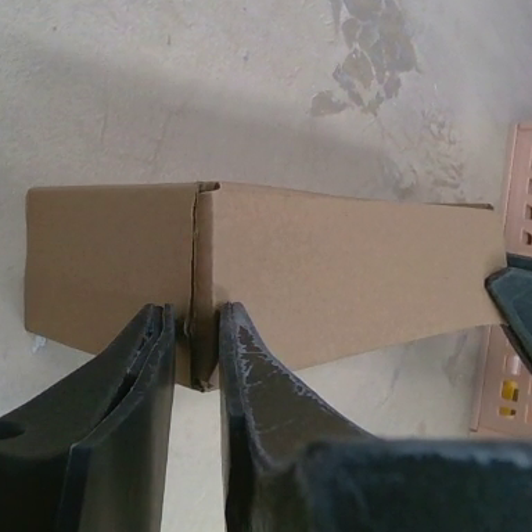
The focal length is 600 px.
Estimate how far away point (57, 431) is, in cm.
7.1
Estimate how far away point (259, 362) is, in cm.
10.2
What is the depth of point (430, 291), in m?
0.219
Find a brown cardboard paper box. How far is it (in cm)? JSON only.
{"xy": [352, 273], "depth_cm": 18.6}
